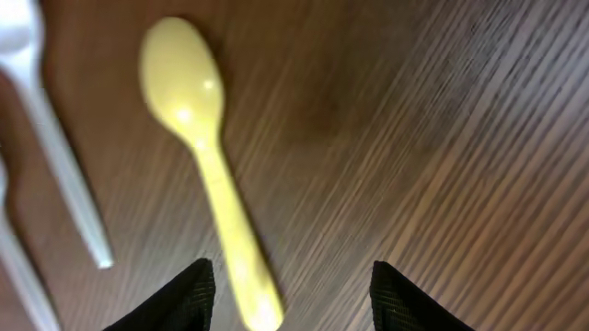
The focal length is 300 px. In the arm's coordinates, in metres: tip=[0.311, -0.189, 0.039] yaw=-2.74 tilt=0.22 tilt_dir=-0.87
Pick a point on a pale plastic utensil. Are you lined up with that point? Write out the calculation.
Pale plastic utensil: pixel (180, 79)
Going straight down, the gripper lands at: (299, 212)
Offset right in the picture ≈ -0.051 m
Offset up in the picture ≈ 0.062 m
Picture right, in the arm's axes = (cos(yaw), sin(yaw)) = (cos(-2.74), sin(-2.74)) = (-0.920, -0.391)
Picture up, in the arm's axes = (-sin(yaw), cos(yaw)) = (0.391, -0.920)
Move = offset right · picture right + offset up · picture up = -0.051 · (-0.920, -0.391) + 0.062 · (0.391, -0.920) = (0.071, -0.037) m
Goal = tip + move = (0.311, -0.189) + (0.071, -0.037) = (0.382, -0.226) m
Distance to move = √(0.071² + (-0.037)²) = 0.080 m
Lined up (within 0.02 m)? 0.080 ≥ 0.02, so no
